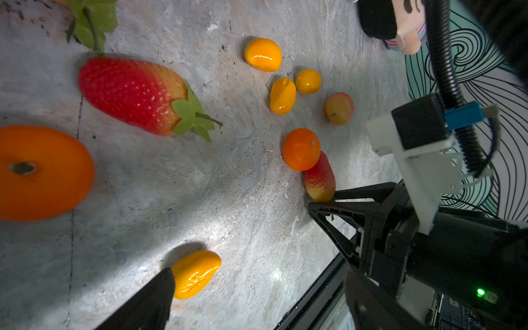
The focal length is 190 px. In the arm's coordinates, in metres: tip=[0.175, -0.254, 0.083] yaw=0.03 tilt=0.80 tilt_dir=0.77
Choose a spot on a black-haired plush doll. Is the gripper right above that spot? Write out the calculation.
Black-haired plush doll: pixel (393, 19)
Going straight down, the gripper lands at: (205, 235)
Gap right in the picture: about 0.268 m
Gap up in the picture: about 0.268 m
Picture right, in the arm's axes = (cos(yaw), sin(yaw)) = (cos(0.03), sin(0.03)) = (1.000, 0.030)
Picture up, in the arm's axes = (-sin(yaw), cos(yaw)) = (-0.030, 1.000)
Move = gap right * picture right + gap up * picture up = 0.268 * (1.000, 0.030) + 0.268 * (-0.030, 1.000) = (0.260, 0.276) m
New position = tip + move = (0.175, -0.254) + (0.260, 0.276) = (0.435, 0.022) m
Distance to move = sqrt(0.260^2 + 0.276^2) = 0.379 m
Lined up (within 0.02 m)? 0.379 >= 0.02, so no
